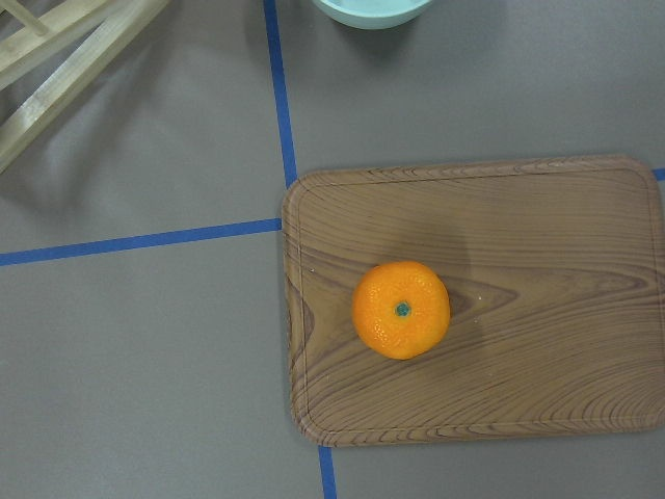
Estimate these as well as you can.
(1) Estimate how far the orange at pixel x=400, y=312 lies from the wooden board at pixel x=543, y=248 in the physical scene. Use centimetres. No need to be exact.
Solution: 14 cm
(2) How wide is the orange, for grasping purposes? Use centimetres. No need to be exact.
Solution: About 7 cm across.
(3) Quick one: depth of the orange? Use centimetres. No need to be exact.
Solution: It's roughly 33 cm from the lens.
